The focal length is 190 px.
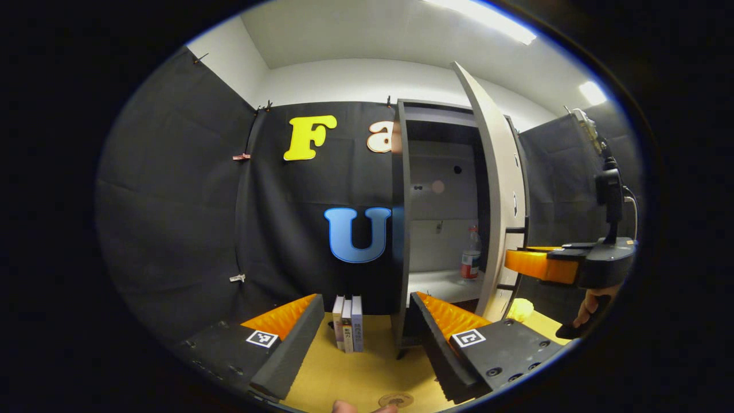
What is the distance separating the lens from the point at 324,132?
87.9 centimetres

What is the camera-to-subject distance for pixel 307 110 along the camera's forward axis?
2.935ft

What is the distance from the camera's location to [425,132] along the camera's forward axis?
566 mm

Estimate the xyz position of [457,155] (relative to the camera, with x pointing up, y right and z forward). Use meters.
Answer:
(0.264, 0.396, 0.691)

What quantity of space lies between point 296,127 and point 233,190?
0.516 m

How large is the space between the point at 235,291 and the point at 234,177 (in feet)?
2.164

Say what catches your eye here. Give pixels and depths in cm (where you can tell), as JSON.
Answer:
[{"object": "bottle", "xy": [472, 255], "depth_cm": 48.9}, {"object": "round coaster", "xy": [395, 398]}, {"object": "dark-framed cabinet", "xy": [401, 229], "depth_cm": 44.8}, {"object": "pale shelf", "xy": [436, 284], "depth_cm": 53.3}, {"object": "pale wood-grain counter", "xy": [367, 367]}]

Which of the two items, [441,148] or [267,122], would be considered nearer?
[441,148]

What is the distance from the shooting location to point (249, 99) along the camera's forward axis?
90.6 centimetres

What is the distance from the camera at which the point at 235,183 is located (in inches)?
30.18

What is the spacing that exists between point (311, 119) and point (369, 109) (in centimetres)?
34.2

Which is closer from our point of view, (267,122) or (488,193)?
(488,193)

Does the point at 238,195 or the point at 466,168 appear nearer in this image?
the point at 466,168

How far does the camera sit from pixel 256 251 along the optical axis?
2.662 feet

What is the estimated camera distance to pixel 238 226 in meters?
0.770

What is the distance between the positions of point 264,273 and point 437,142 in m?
1.116

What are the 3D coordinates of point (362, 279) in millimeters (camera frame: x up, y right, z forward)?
(-384, -14, 826)

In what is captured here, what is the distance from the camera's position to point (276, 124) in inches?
34.37
